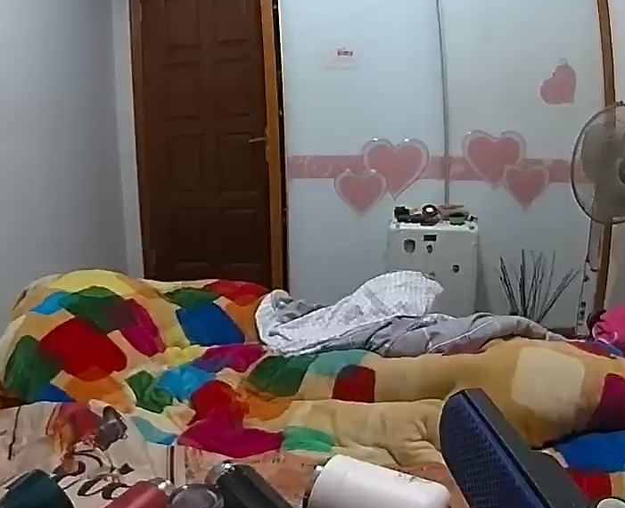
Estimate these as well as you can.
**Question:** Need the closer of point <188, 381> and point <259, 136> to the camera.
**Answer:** Point <188, 381>

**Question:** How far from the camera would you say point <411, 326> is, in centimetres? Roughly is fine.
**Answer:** 109 cm

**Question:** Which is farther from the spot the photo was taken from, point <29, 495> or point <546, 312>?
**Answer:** Point <546, 312>

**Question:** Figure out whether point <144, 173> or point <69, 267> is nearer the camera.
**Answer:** Point <69, 267>

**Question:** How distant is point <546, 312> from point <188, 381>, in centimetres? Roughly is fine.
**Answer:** 177 cm

